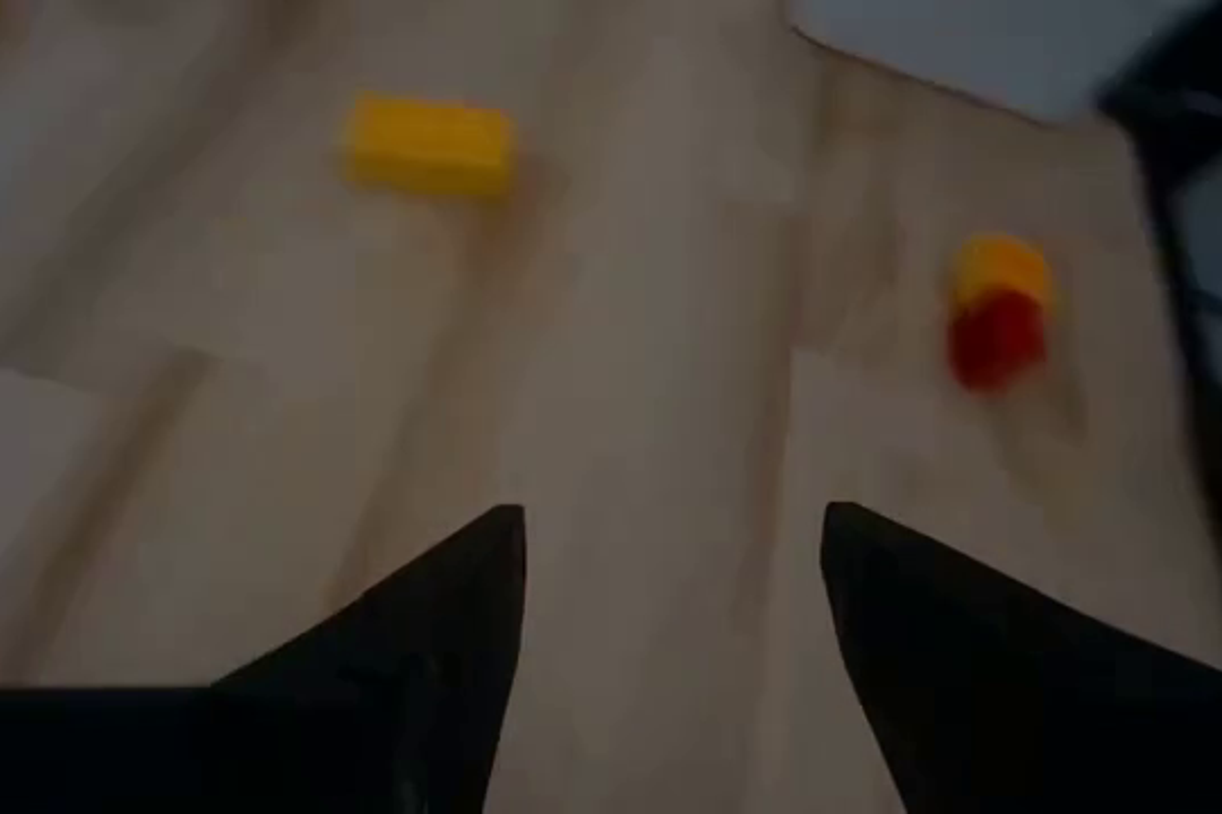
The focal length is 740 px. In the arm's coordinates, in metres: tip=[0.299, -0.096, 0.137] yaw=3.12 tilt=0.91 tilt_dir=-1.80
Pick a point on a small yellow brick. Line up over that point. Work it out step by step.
Small yellow brick: pixel (424, 148)
Spot straight below the gripper: (536, 698)
Error right in the picture ≈ -0.059 m
Error up in the picture ≈ 0.199 m
Picture right, in the arm's axes = (cos(yaw), sin(yaw)) = (cos(3.12), sin(3.12)) = (-1.000, 0.022)
Picture up, in the arm's axes = (-sin(yaw), cos(yaw)) = (-0.022, -1.000)
Move = error right × picture right + error up × picture up = -0.059 × (-1.000, 0.022) + 0.199 × (-0.022, -1.000) = (0.055, -0.200) m
New position = tip + move = (0.299, -0.096) + (0.055, -0.200) = (0.354, -0.296) m
Distance to move = √(0.055² + (-0.200)²) = 0.207 m
Lined up before the move (within 0.02 m)? 0.207 ≥ 0.02, so no
